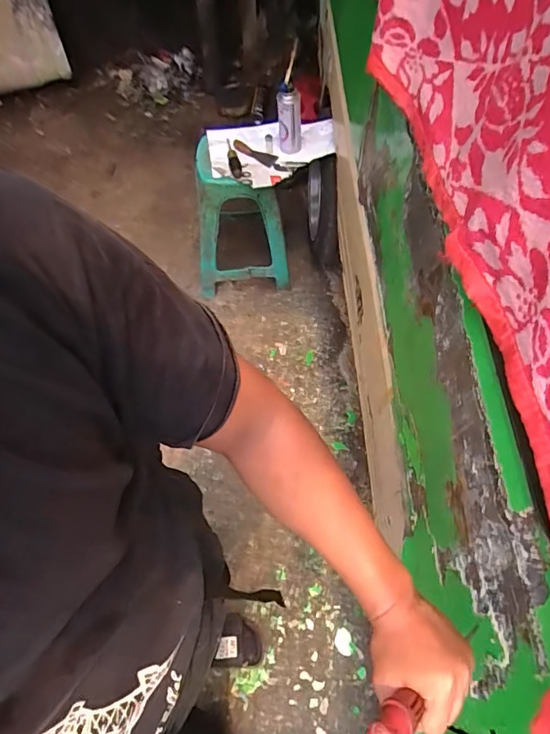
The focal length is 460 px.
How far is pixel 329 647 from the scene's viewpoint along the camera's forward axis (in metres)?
1.16

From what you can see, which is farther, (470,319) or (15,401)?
(470,319)

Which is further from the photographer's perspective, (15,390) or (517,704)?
(517,704)

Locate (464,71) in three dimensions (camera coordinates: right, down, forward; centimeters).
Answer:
(24.6, -38.4, 59.2)

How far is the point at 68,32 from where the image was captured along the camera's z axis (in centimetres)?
213.6

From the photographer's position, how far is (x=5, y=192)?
0.682 feet

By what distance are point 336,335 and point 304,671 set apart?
3.177 ft

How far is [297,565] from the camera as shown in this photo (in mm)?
1257

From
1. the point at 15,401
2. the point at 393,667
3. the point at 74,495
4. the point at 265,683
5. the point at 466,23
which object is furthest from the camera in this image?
the point at 265,683

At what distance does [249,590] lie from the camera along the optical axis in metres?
1.23

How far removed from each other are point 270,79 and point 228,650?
7.448 feet

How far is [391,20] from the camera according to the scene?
0.69 meters

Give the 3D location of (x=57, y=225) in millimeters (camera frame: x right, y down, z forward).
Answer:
(-104, -68, 225)

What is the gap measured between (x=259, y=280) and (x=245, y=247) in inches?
7.84

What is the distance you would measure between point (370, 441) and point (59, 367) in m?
0.87

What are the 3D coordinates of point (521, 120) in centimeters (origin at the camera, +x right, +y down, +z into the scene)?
(24.9, -24.8, 45.8)

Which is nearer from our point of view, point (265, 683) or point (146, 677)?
point (146, 677)

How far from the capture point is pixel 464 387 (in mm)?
543

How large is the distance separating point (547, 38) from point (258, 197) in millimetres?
988

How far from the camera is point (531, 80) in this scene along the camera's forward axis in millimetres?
448

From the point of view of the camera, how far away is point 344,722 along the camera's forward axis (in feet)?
3.58

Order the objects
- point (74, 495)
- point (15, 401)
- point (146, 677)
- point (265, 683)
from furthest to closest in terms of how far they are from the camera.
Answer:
1. point (265, 683)
2. point (146, 677)
3. point (74, 495)
4. point (15, 401)

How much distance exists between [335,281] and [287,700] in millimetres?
1260
